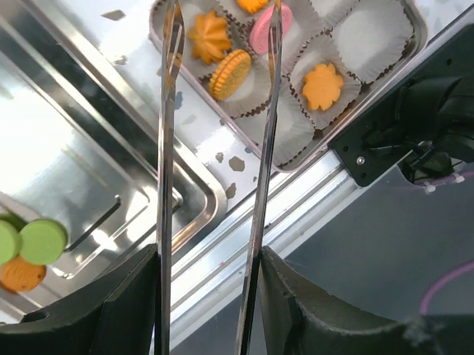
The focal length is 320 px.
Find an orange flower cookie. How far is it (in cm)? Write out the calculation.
Position in the image: (322, 88)
Endpoints: (308, 72), (335, 102)
Span in the image = √((335 − 308)² + (102 − 72)²) = 40 px
Real span ≈ 4.0 cm
Distance from the camera = focal length × real span ÷ span in the image = 320 × 4.0 ÷ 40 = 32.0 cm
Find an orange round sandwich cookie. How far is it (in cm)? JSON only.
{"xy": [229, 76], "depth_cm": 26.9}
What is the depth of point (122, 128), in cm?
30.9
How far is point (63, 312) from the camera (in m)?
0.074
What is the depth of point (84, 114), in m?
0.300
